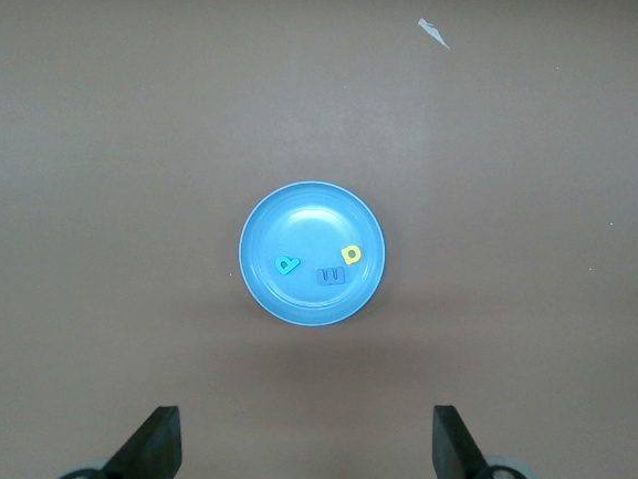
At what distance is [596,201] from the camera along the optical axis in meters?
0.578

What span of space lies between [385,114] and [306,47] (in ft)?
0.452

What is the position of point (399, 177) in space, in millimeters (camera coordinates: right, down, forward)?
(111, -85, 589)

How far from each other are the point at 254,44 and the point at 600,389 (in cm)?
69.2

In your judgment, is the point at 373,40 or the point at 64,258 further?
the point at 64,258

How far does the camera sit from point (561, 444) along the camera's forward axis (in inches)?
23.97

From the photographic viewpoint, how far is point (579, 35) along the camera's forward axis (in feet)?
1.842

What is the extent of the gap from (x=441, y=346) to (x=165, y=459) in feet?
1.734

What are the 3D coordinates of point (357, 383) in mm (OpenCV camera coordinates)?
(57, 210, 616)

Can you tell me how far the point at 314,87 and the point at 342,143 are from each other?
8.2 centimetres

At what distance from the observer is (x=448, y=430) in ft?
0.416

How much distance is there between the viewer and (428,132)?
582 mm

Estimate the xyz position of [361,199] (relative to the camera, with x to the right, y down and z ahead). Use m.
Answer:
(0.059, -0.055, 0.595)

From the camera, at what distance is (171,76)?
23.36 inches

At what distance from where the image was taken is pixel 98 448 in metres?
0.645

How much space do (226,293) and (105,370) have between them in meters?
0.216

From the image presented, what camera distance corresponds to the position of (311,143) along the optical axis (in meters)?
0.591

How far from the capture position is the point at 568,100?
0.569 metres

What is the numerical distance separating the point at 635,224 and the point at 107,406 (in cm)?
80.6
